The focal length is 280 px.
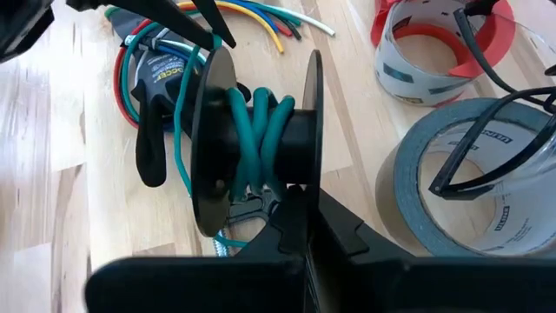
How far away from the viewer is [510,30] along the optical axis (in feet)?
0.64

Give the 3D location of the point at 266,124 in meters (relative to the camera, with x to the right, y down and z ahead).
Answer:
(-0.004, -0.011, 0.108)

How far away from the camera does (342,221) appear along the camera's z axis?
75 mm

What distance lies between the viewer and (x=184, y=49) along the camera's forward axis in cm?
28.7

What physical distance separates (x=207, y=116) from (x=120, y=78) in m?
0.24

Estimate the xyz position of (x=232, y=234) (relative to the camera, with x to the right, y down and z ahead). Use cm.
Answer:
(-4.0, 7.1, 25.0)

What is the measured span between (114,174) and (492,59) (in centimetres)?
34.0

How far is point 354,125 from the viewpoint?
0.26 meters

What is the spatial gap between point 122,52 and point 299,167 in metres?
0.28

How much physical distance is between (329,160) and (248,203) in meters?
0.08

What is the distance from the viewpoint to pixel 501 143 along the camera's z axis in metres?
0.18

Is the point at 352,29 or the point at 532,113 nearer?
the point at 532,113

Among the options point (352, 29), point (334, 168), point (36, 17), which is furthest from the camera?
point (352, 29)

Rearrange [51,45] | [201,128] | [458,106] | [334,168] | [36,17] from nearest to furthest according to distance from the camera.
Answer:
[201,128] → [36,17] → [458,106] → [334,168] → [51,45]

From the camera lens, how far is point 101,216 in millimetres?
279

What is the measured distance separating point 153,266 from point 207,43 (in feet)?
0.51

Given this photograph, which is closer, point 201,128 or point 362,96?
point 201,128

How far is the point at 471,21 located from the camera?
0.696ft

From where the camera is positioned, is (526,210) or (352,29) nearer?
(526,210)

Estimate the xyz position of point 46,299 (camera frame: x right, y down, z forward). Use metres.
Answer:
(-0.220, 0.138, 0.267)

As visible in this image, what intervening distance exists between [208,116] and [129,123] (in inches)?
9.28

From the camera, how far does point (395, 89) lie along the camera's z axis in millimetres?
242

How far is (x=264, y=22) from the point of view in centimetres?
28.9
